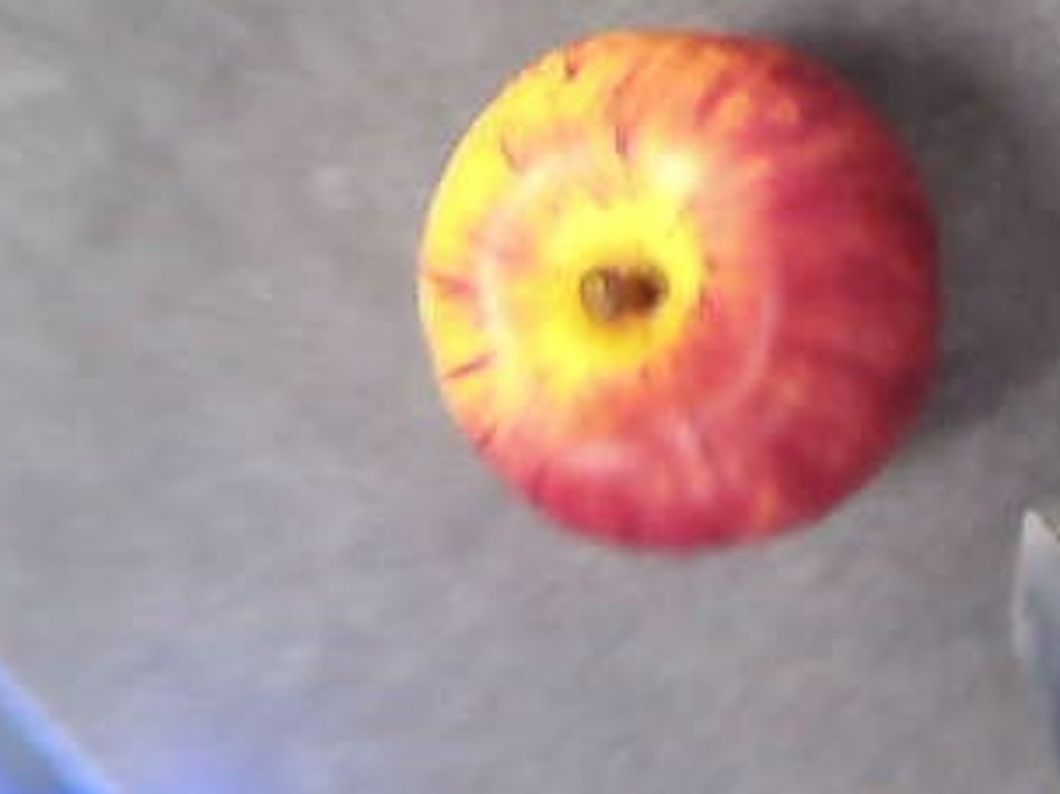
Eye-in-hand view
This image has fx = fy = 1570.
The real width of the apple is roughly 69 mm.
